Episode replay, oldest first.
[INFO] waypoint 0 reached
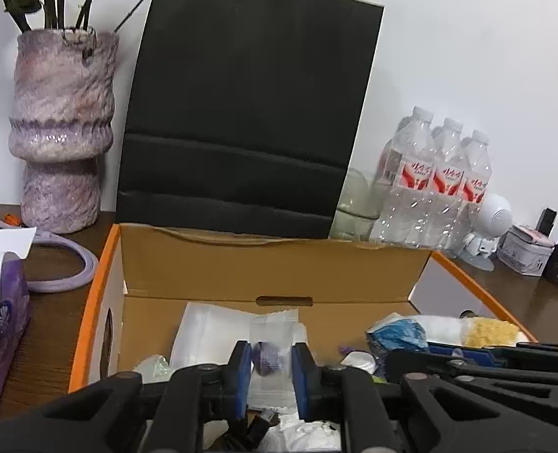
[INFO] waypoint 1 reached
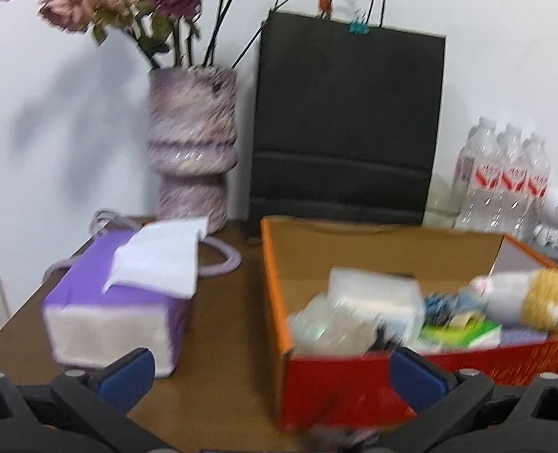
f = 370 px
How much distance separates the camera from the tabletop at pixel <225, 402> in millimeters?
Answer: About 240 mm from the camera.
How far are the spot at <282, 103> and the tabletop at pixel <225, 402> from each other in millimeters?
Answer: About 374 mm, straight-line.
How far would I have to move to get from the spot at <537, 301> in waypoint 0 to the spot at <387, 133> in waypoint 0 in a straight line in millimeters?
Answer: About 389 mm.
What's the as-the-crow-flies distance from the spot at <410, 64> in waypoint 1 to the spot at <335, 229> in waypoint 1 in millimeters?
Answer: About 262 mm.
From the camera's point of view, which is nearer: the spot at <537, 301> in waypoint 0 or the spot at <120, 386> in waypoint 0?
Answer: The spot at <120, 386> in waypoint 0 is the nearer one.
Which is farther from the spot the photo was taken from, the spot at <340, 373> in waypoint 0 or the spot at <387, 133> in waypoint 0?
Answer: The spot at <387, 133> in waypoint 0 is deeper.
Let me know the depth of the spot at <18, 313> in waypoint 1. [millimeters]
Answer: That's 305 mm.
